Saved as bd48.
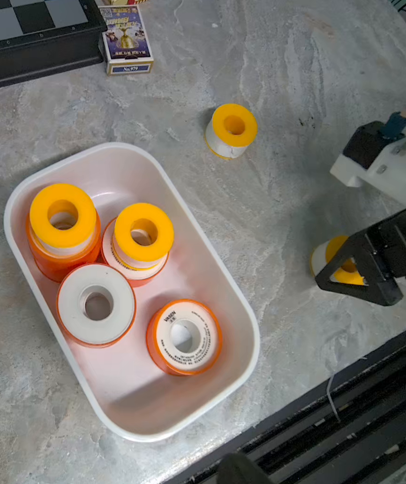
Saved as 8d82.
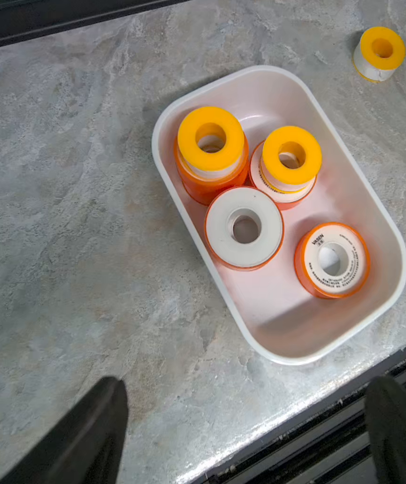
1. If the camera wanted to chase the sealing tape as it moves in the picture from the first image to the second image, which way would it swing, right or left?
right
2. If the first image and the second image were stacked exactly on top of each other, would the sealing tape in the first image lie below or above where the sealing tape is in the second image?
below
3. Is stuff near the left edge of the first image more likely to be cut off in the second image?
no
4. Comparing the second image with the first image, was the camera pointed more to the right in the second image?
no
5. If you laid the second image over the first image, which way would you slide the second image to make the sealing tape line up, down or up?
down
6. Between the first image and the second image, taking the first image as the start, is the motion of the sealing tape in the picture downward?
no
